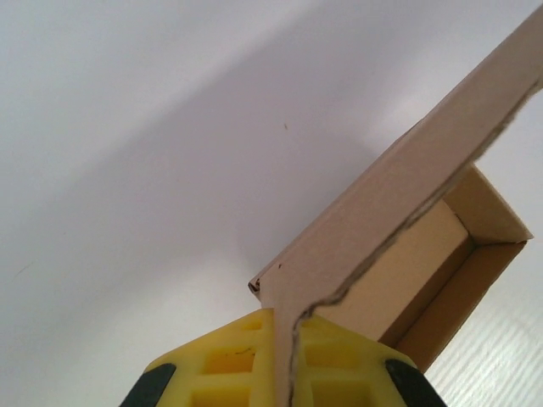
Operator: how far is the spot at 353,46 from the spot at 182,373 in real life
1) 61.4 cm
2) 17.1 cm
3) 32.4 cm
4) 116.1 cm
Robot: 3)
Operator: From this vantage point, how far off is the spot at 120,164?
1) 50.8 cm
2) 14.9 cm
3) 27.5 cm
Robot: 3)
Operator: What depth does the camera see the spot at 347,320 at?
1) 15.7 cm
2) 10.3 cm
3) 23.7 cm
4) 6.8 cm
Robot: 3)
